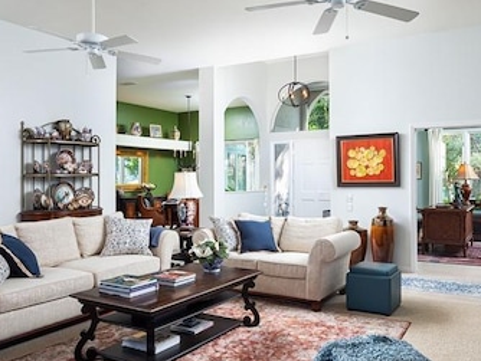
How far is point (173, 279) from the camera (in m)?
3.58
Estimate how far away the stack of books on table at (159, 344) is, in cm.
321.1
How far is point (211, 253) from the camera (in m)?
3.92
